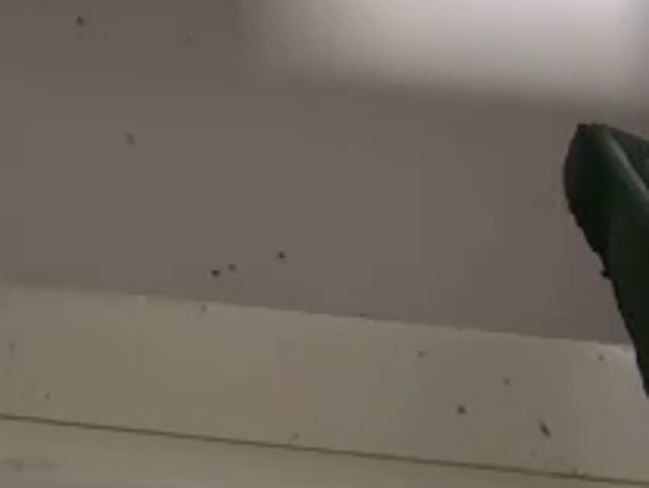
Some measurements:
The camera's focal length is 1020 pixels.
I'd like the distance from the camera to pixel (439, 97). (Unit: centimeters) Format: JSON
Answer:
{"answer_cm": 30.8}
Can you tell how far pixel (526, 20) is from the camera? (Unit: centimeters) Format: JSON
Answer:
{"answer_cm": 31.9}
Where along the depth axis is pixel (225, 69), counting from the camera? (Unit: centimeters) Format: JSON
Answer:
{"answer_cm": 30.0}
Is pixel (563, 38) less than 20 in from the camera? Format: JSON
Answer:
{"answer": true}
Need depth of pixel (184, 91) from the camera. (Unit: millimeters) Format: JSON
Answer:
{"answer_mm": 297}
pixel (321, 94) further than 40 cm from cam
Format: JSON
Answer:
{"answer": false}
